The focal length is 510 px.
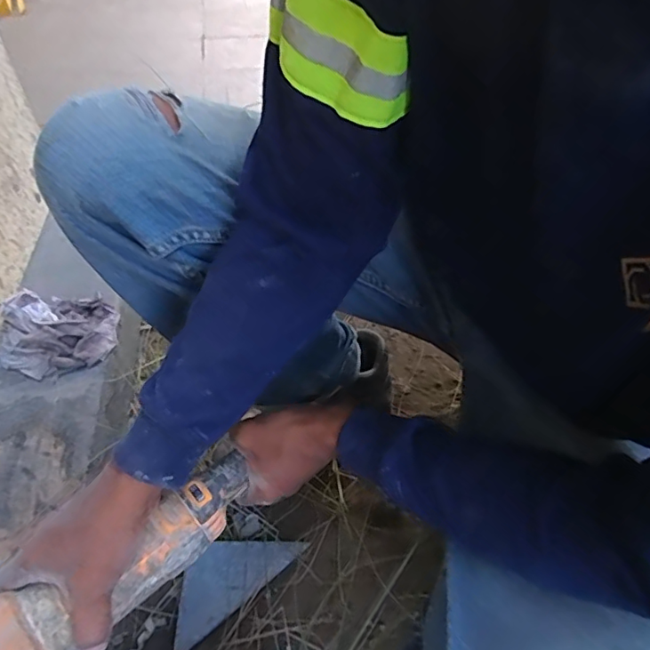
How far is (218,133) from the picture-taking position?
387mm

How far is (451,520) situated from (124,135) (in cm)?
33.8

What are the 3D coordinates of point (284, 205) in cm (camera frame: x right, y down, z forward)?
(-2.6, -7.7, 33.2)

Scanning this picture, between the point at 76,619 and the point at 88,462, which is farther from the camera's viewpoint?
the point at 88,462

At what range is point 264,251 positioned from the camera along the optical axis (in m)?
0.347

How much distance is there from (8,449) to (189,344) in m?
0.356

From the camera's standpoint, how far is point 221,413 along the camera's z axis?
37.8 cm

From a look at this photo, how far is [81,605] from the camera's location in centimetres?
35.0

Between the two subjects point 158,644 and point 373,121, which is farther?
point 158,644

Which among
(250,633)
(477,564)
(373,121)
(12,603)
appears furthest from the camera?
(250,633)

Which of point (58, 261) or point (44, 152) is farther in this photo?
point (58, 261)

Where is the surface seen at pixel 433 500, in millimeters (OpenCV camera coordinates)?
(72, 117, 334)

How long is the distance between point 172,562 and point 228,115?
1.162 feet

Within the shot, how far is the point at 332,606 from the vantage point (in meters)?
0.543

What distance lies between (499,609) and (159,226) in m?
0.343

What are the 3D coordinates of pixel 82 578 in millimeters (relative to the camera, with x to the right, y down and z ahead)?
(-168, 175, 352)

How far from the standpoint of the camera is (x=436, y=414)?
2.333 feet

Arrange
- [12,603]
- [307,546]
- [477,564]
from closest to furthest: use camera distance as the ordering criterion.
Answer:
[477,564] < [12,603] < [307,546]

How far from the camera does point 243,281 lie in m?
0.357

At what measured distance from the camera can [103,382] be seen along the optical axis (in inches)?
25.52

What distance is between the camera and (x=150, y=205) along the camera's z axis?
368 millimetres

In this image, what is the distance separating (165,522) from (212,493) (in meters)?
0.042

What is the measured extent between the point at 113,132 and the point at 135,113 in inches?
0.84
